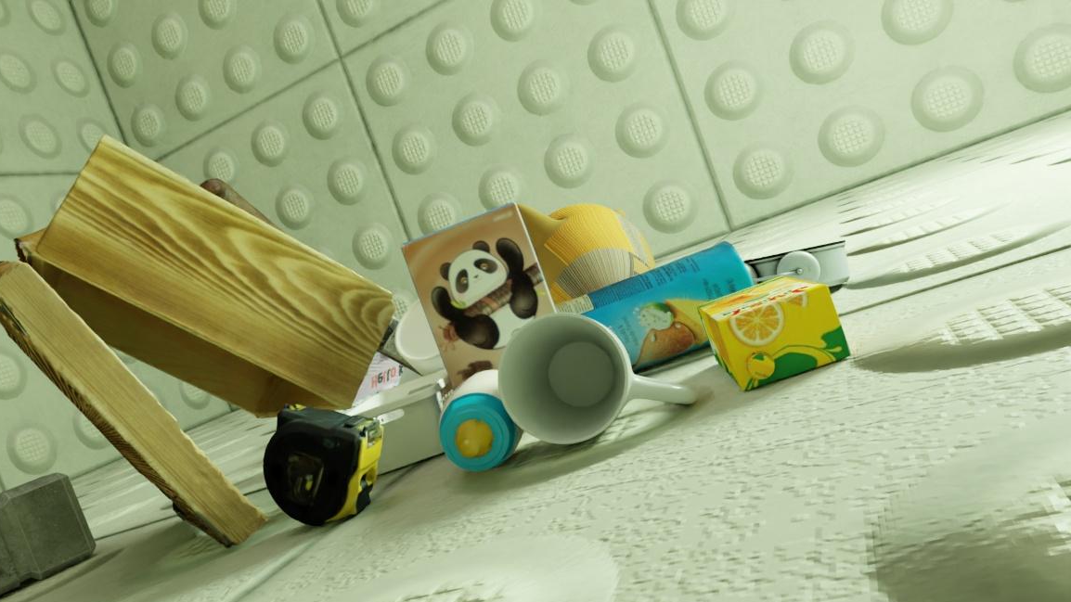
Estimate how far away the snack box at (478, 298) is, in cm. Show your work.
Opposite edges: (446, 228), (497, 367)
Real size parallel to the image plane ≈ 10.6 cm
Apparent size = √((497 - 446)² + (367 - 228)²) = 148 px
Focal length ≈ 850 px
Depth = focal length · real size / apparent size = 850 · 10.6 / 148 = 60.9 cm
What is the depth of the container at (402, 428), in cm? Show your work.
Opposite edges: (348, 411), (443, 379)
Real size parallel to the image plane ≈ 7.9 cm
Apparent size = √((443 - 348)² + (411 - 379)²) = 100 px
Depth = focal length · real size / apparent size = 850 · 7.9 / 100 = 67.2 cm
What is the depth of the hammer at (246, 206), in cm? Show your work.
Opposite edges: (206, 179), (414, 368)
Real size parallel to the image plane ≈ 25.8 cm
Apparent size = √((414 - 206)² + (368 - 179)²) = 281 px
Depth = focal length · real size / apparent size = 850 · 25.8 / 281 = 78.0 cm
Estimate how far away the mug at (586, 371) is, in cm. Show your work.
Opposite edges: (499, 392), (696, 392)
Real size parallel to the image plane ≈ 11.5 cm
Apparent size = 696 - 499 = 197 px
Depth = focal length · real size / apparent size = 850 · 11.5 / 197 = 49.6 cm
